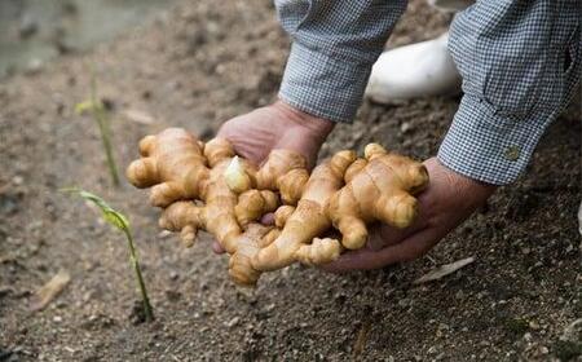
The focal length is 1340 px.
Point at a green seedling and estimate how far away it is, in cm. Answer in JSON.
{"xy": [127, 232], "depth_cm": 139.9}
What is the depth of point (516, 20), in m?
1.22
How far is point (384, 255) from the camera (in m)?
1.24
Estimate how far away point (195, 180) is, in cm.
132.4
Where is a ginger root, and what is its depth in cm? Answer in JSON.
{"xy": [264, 190], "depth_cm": 130.3}
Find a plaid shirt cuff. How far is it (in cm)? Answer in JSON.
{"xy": [489, 142], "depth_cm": 123.6}
